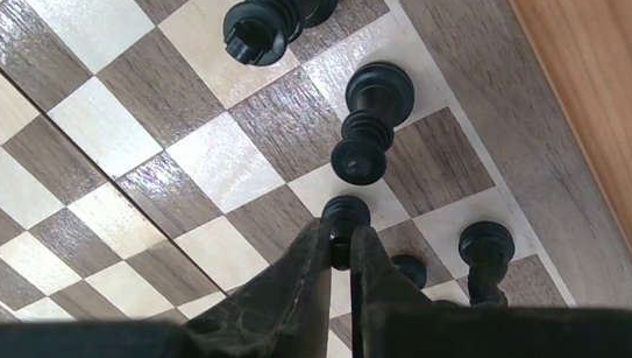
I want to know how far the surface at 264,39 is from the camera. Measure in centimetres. Approx. 10 centimetres
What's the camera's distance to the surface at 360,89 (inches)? Approx. 5 inches
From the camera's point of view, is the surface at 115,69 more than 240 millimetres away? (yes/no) No
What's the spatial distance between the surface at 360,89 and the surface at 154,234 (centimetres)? Approx. 11 centimetres
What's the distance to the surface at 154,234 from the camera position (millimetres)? Approx. 198 millimetres
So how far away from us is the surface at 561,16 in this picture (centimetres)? Approx. 14 centimetres
